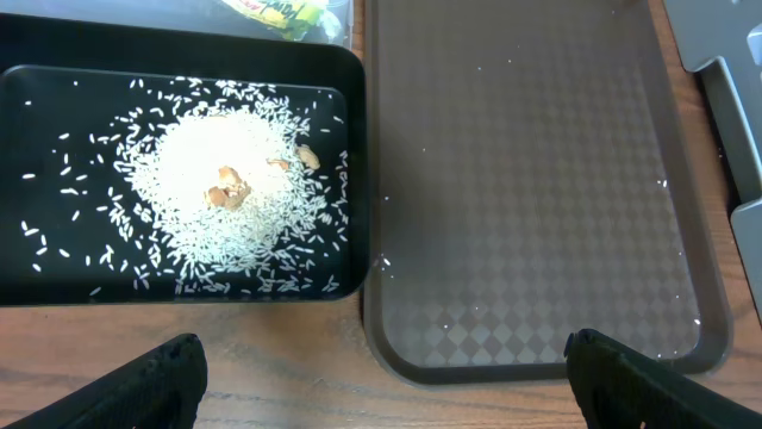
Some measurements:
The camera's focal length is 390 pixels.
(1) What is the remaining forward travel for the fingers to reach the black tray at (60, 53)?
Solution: Approximately 22.7 centimeters.
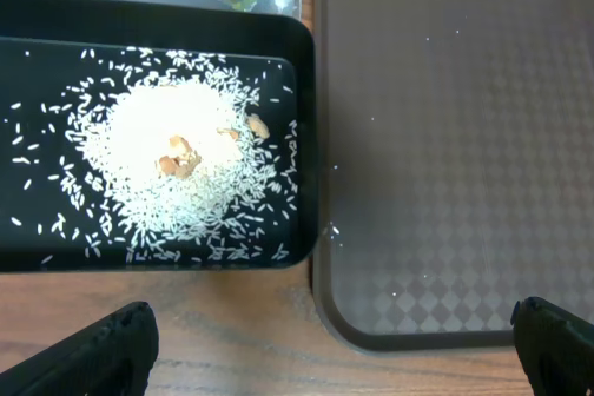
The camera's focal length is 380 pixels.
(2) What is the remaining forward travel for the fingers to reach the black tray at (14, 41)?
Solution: Approximately 23.1 centimeters.
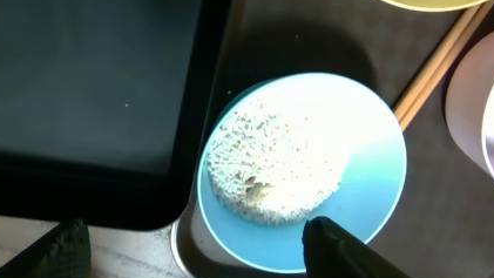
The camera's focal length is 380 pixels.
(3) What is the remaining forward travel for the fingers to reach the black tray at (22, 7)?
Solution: Approximately 14.8 centimeters.
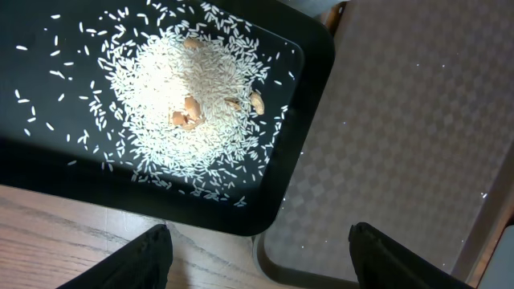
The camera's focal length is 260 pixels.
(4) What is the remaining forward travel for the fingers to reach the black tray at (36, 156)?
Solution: Approximately 11.4 centimeters.
